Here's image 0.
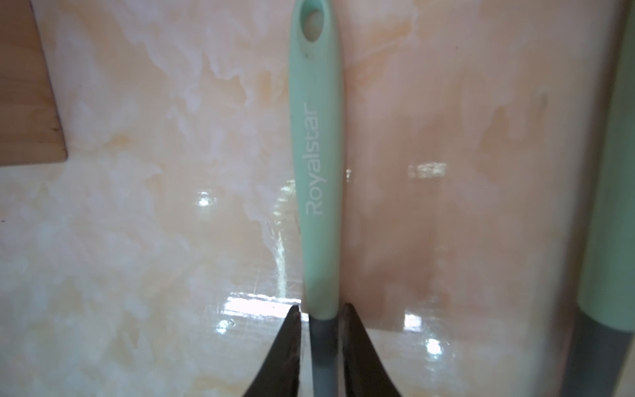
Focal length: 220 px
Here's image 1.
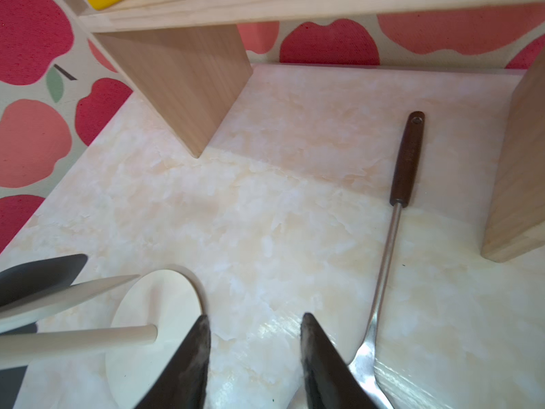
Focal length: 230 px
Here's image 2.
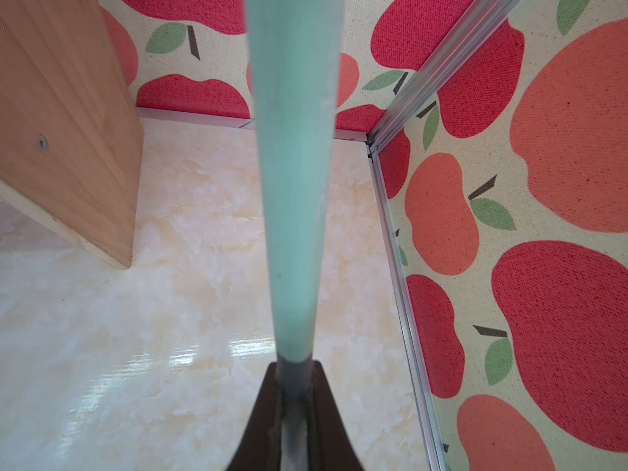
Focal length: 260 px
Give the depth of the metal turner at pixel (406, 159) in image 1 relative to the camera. Depth: 265mm.
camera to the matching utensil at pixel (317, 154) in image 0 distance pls Maybe 76mm.
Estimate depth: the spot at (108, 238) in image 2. Depth: 250mm.
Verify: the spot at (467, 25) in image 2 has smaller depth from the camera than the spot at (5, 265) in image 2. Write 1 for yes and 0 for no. 0
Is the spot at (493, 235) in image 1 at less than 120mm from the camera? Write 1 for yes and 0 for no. 0
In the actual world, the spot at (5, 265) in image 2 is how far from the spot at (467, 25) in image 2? Close to 654mm.
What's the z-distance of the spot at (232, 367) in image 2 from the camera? About 335mm.
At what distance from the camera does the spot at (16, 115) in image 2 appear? Roughly 125mm from the viewpoint.
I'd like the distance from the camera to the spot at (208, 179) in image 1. Somewhere near 352mm.
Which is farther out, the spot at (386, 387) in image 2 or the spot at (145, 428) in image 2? The spot at (386, 387) in image 2 is more distant.
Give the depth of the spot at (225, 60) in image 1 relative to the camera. The depth is 369mm.
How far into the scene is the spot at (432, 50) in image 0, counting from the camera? About 71mm from the camera.
